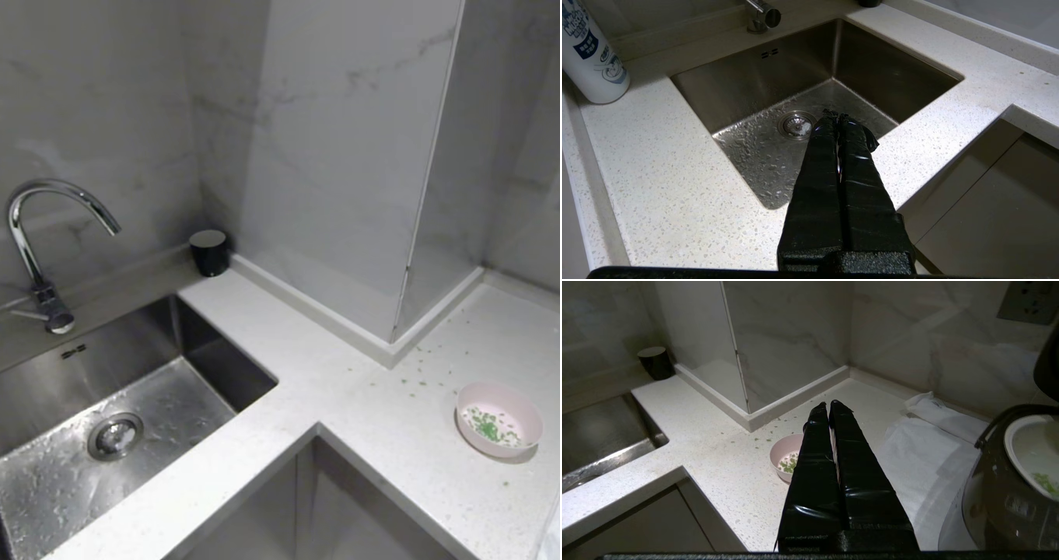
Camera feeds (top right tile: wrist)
Question: I'd like to know which is nearer the camera: pixel (686, 171) or pixel (979, 246).
Answer: In this photo, of pixel (686, 171) and pixel (979, 246), the one closer to the camera is pixel (686, 171).

Question: I'd like to know which is nearer the camera: the sink at (757, 85) or pixel (662, 132).
Answer: In this photo, of the sink at (757, 85) and pixel (662, 132), the one closer to the camera is pixel (662, 132).

Question: I'd like to know which is nearer the camera: pixel (913, 167) or pixel (768, 235).
Answer: In this photo, of pixel (913, 167) and pixel (768, 235), the one closer to the camera is pixel (768, 235).

Question: From the viewpoint of this shot, is pixel (893, 79) under 120 cm away? Return a boolean.
Answer: True

Question: If I'm looking through this camera, how far away is pixel (712, 134)?
Answer: From where the picture was taken, pixel (712, 134) is about 68.7 cm away.

Question: Tell me the distance between pixel (662, 132) and the sink at (757, 85).
Answer: The Euclidean distance from pixel (662, 132) to the sink at (757, 85) measures 33.2 cm.

